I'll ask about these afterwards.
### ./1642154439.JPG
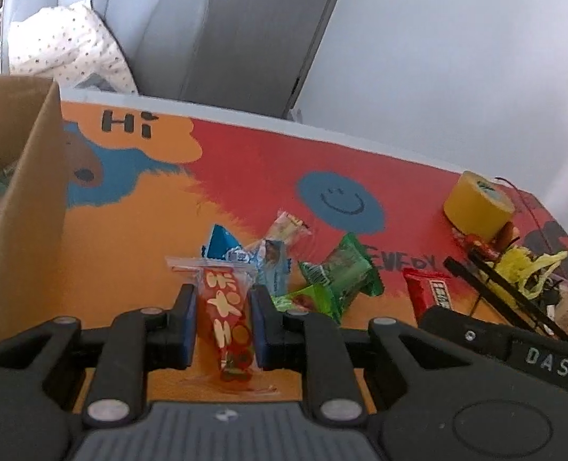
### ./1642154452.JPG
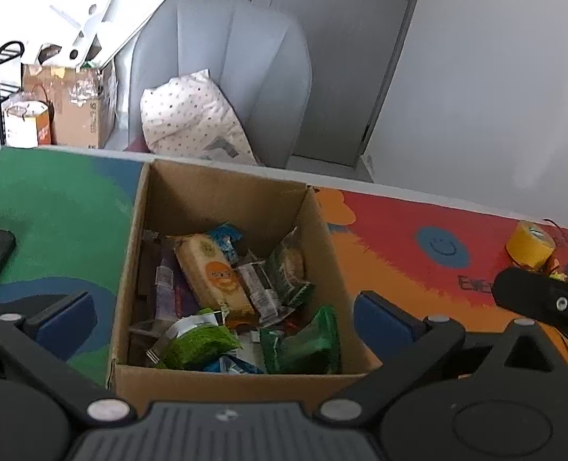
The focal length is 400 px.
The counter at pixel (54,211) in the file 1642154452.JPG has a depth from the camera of 390 millimetres.
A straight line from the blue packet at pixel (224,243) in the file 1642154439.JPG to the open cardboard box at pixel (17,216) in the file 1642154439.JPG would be 133 millimetres long.
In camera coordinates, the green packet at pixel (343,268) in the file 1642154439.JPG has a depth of 265 millimetres.
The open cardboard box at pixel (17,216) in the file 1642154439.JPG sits 123 millimetres from the camera.
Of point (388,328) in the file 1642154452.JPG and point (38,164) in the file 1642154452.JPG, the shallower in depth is point (388,328) in the file 1642154452.JPG.
